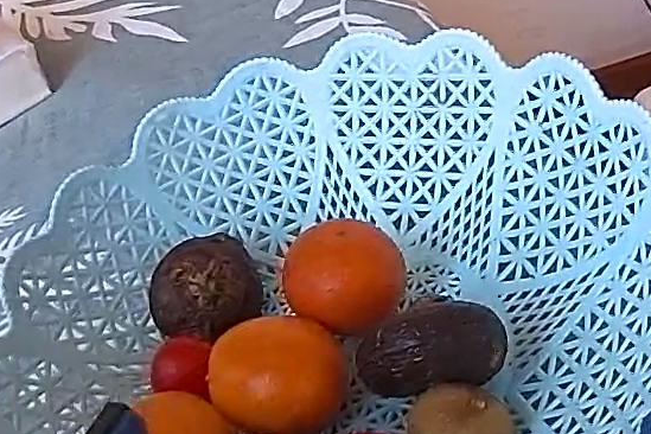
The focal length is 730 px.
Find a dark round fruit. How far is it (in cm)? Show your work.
Position in the image: (206, 283)
Endpoints: (151, 318), (252, 260)
Size in pixels = √((252 − 151)² + (318 − 260)²) = 116 px
Actual size ≈ 4.0 cm
Depth = focal length × actual size ÷ size in pixels = 730 × 4.0 ÷ 116 = 25.2 cm
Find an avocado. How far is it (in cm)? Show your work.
Position in the image: (432, 349)
Endpoints: (354, 360), (506, 333)
Size in pixels = √((506 − 354)² + (360 − 333)²) = 154 px
Actual size ≈ 4.2 cm
Depth = focal length × actual size ÷ size in pixels = 730 × 4.2 ÷ 154 = 19.9 cm
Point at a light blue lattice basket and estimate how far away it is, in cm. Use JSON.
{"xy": [455, 109], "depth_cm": 26.1}
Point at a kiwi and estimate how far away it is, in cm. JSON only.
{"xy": [461, 429], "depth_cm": 18.2}
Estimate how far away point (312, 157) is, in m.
0.280
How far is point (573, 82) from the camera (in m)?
0.224
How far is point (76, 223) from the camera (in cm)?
24.7
